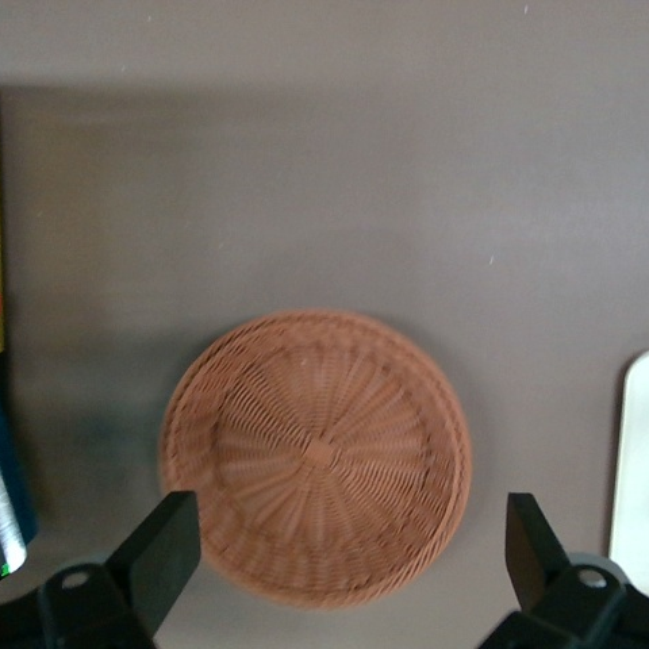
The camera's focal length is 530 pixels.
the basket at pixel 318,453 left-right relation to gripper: left
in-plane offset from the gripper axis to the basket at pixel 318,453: 6.3 cm to the left and 12.8 cm down
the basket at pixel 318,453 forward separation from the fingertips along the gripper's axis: 34.4 cm
